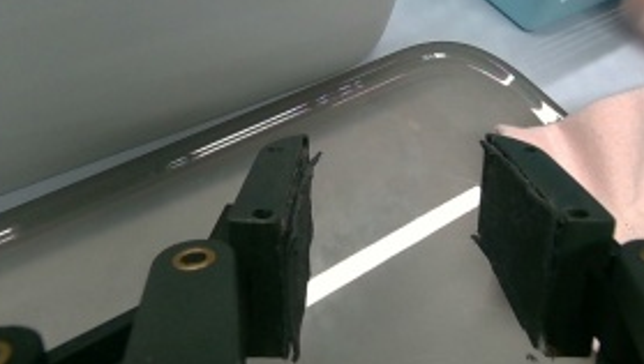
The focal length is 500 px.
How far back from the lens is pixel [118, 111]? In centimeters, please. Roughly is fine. That's 15 centimeters.
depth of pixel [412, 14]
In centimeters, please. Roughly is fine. The camera is 23 centimeters from pixel [412, 14].
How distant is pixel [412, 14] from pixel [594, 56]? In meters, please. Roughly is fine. Roughly 0.09 meters.
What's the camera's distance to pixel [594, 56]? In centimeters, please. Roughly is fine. I'd estimate 23 centimeters.
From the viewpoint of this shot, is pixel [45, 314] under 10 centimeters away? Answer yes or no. No
